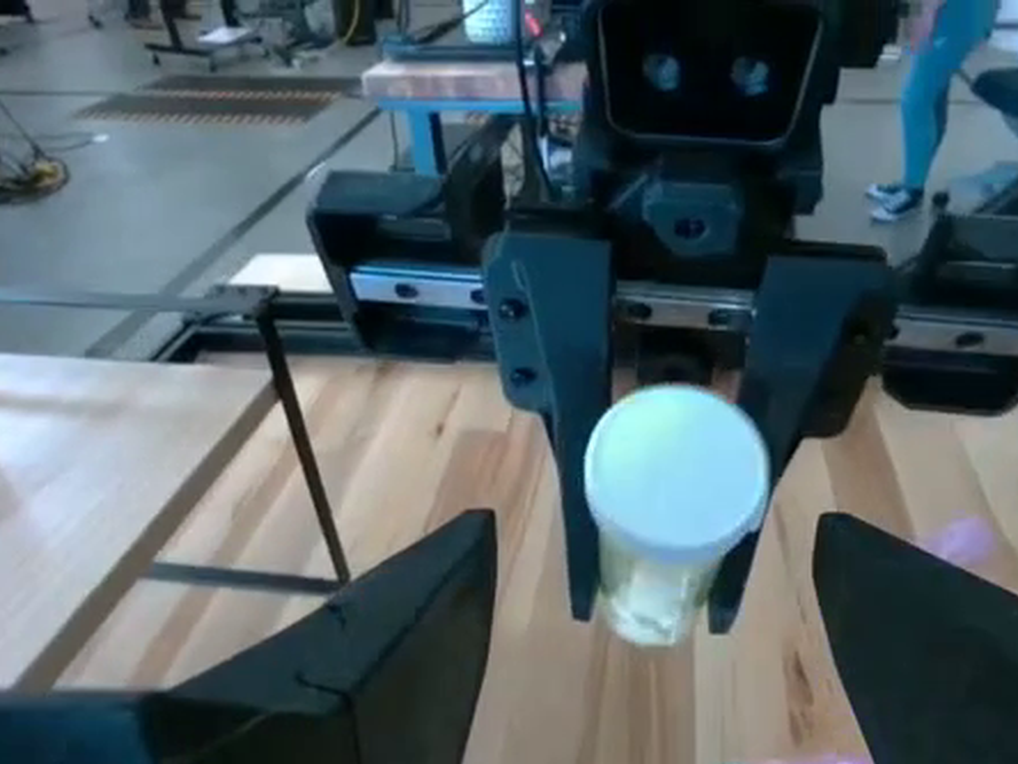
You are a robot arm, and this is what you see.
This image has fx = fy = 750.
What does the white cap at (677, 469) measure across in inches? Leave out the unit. 1.0
